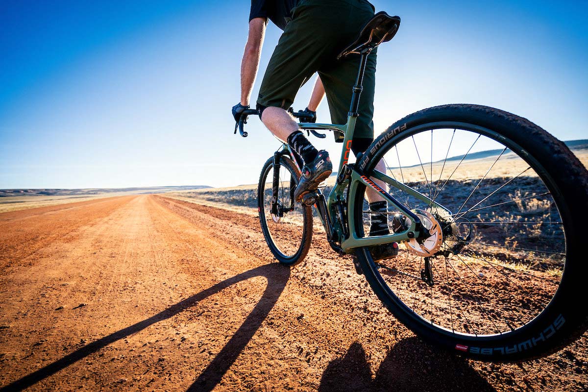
### depth of the bicycle fork
1.816m

### I want to know how far the surface at column 317, row 5 is from the camera.
1.134m

### Estimate the distance between the camera and the disc brake rotor seen at column 429, row 240.
0.973m

### Distance of the surface at column 546, row 333 from the lens?
0.741m

### Report the depth value at the surface at column 572, row 299.
0.703m

### the depth at the surface at column 354, row 227?
1.193m

### Distance of the disc brake rotor seen at column 429, row 240 relative to the bicycle fork seen at column 276, row 187?
1.021m

